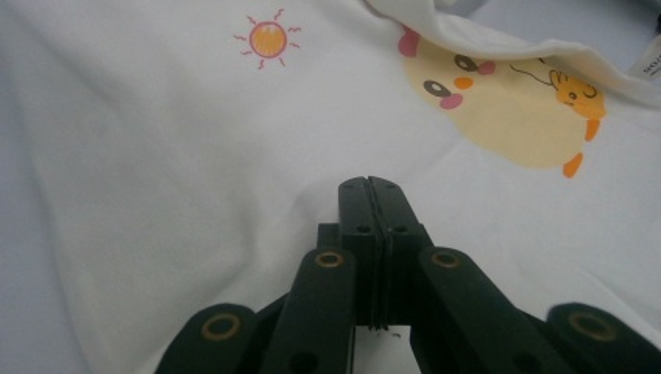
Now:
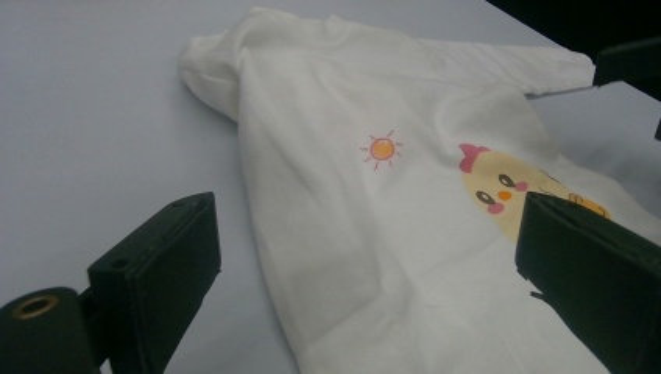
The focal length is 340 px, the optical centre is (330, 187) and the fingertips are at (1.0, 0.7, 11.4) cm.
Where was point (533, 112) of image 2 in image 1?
out of view
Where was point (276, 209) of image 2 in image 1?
[63, 145]
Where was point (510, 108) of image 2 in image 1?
out of view
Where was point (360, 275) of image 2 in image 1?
[208, 238]
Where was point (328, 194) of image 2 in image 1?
[144, 103]
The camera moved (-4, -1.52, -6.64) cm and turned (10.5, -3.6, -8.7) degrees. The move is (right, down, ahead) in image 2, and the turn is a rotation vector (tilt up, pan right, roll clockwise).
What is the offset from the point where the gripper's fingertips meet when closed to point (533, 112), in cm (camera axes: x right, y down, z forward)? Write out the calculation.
Match in image 1: out of view, so can't triangulate
Depth by eye ≈ 27.5 cm
Right of the camera ≈ 16.6 cm
Down from the camera ≈ -6.1 cm
From the fingertips = (right, down, depth) - fingertips = (16.6, -6.1, 27.5) - (1.0, 0.7, 11.4) = (15.6, -6.8, 16.1) cm
Would closing now pinch that exact spot? no
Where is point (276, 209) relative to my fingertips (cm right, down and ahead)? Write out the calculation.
Match in image 1: (63, 145)
Lens distortion: small
Corrected for the turn = (63, 145) rotated by (-10.5, 3.6, 8.7) degrees = (104, 172)
Parallax in x = 104 - 276 = -172 px
Pixels from centre = 104 - 330 = -226 px
Depth = (focal length * move right - pixels from centre * move ahead) / parallax = (340 * (-4) - (-226) * (-6.64)) / (-172) = (-1360 - 1500.64) / (-172) = -2860.64 / (-172) = 16.6 cm
Right of the camera = (x - centre x) * depth / focal length = (276 - 330) * 16.6 / 340 = -2.6 cm
Down from the camera = (y - centre y) * depth / focal length = (209 - 187) * 16.6 / 340 = 1.1 cm
From the fingertips = (right, down, depth) - fingertips = (-2.6, 1.1, 16.6) - (1.0, 0.7, 11.4) = (-3.6, 0.4, 5.2) cm
Would closing now pinch that exact spot? no
